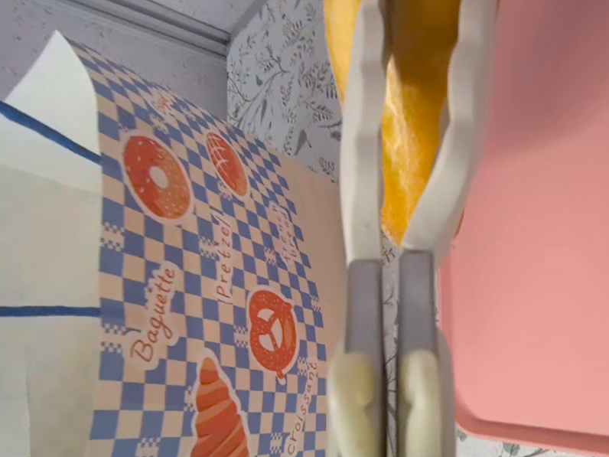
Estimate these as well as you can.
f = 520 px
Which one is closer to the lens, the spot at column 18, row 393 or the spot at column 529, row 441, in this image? the spot at column 529, row 441
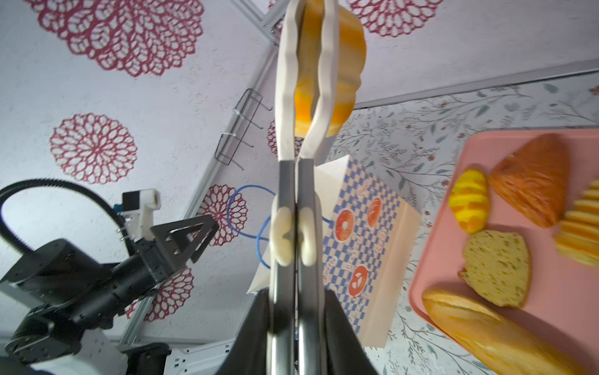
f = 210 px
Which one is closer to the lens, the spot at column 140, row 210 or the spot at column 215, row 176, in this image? the spot at column 140, row 210
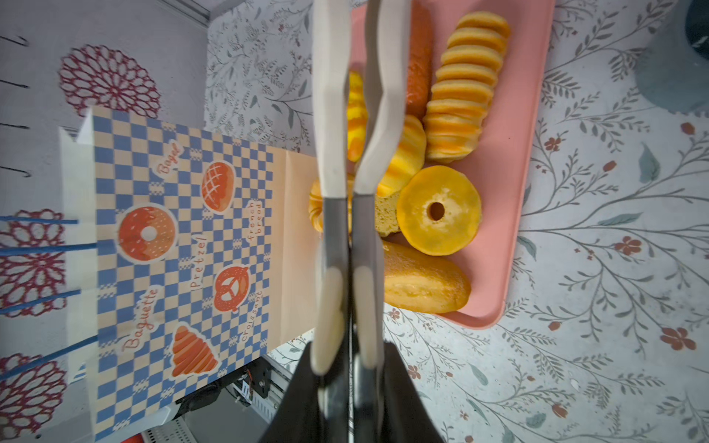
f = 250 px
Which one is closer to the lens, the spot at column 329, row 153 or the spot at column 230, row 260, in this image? the spot at column 329, row 153
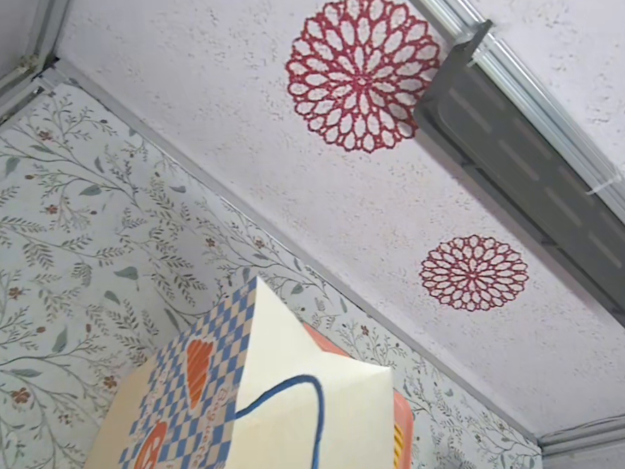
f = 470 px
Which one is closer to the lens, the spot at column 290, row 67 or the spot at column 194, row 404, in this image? the spot at column 194, row 404
